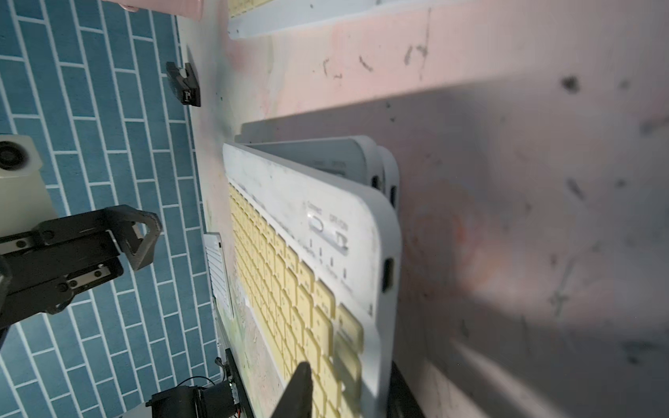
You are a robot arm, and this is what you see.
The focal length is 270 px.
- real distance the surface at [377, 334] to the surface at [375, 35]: 95 mm.
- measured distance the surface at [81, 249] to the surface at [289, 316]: 241 mm.
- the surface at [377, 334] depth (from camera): 70 mm.
